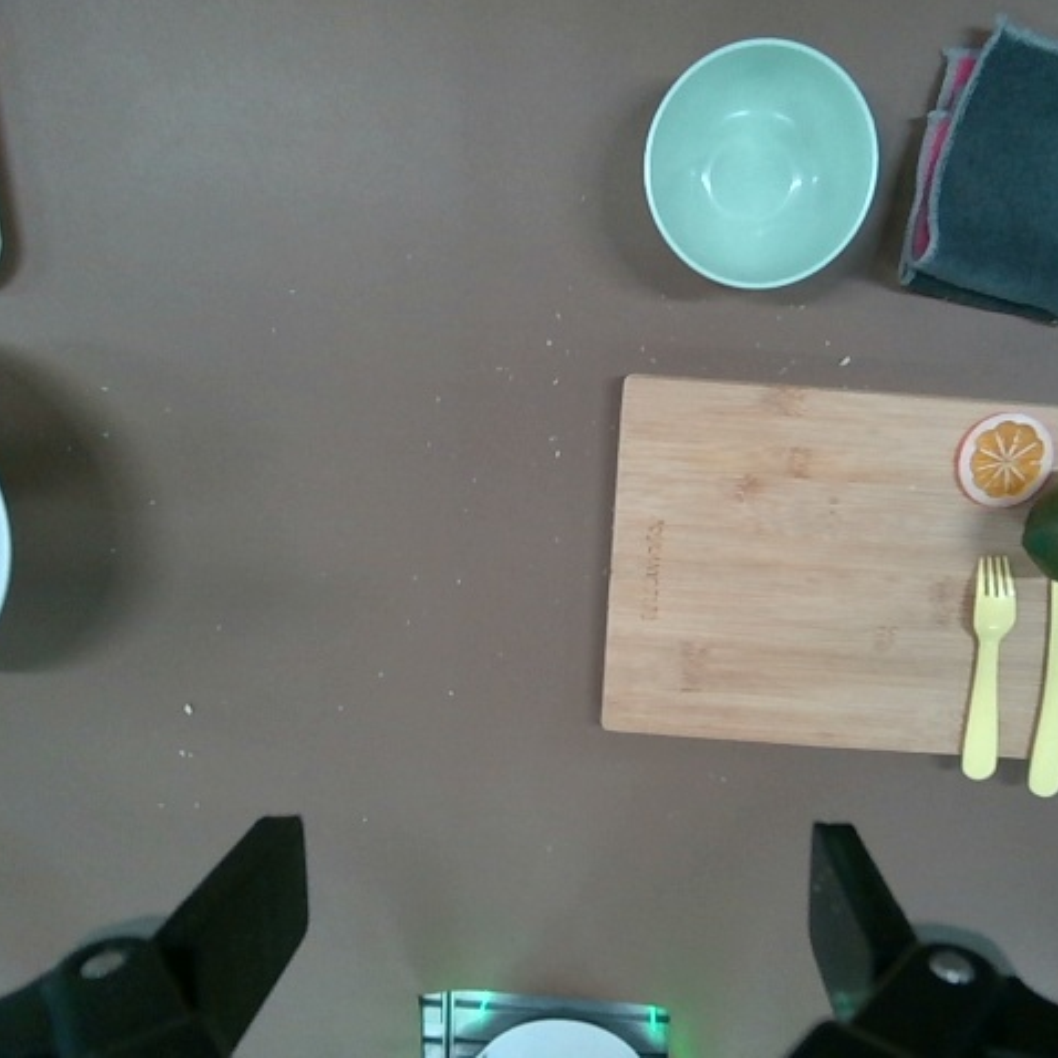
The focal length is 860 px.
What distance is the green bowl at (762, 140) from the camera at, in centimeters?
around 46.8cm
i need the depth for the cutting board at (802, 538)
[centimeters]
around 53.4cm
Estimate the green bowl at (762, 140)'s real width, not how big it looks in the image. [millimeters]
around 120mm
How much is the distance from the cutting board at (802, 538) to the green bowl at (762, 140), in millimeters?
around 232mm
